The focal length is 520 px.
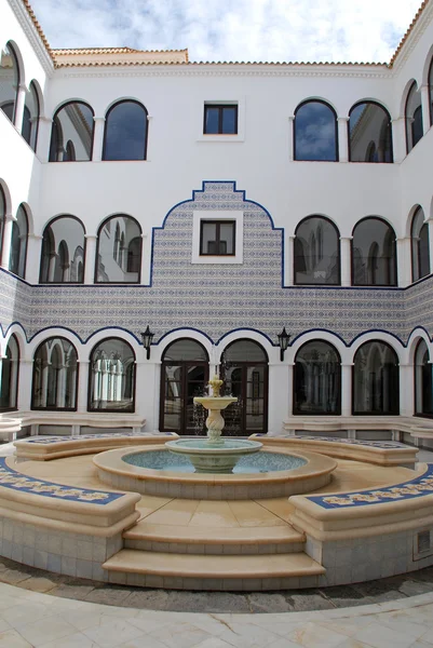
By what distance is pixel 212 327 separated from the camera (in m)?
12.7

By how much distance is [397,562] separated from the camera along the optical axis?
13.6 ft

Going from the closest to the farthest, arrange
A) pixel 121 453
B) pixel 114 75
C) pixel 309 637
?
pixel 309 637 → pixel 121 453 → pixel 114 75

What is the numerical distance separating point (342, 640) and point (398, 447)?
5.28 m

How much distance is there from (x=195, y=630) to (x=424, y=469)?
3.91 meters

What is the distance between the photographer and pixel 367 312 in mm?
12758

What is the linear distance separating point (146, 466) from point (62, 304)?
7.07 meters

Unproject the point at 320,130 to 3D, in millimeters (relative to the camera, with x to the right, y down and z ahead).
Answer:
(2711, -5068, 13633)

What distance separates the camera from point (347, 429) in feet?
40.1

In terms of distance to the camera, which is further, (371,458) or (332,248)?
(332,248)

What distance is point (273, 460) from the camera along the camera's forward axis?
7.49 m

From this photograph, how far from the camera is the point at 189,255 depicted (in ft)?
42.7

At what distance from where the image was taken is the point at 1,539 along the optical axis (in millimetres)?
4387

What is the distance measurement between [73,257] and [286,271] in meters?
5.45

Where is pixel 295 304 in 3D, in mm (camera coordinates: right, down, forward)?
(1927, -488, 12742)

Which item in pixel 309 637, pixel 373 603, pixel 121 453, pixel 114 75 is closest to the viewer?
pixel 309 637

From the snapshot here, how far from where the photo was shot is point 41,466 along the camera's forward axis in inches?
281

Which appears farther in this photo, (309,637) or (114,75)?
(114,75)

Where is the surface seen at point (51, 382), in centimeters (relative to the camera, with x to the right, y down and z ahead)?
(-415, 148, 1309)

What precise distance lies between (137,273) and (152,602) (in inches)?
404

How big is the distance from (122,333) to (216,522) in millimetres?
8629

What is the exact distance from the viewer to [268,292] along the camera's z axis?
12.8 m

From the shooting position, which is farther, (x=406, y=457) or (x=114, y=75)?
(x=114, y=75)
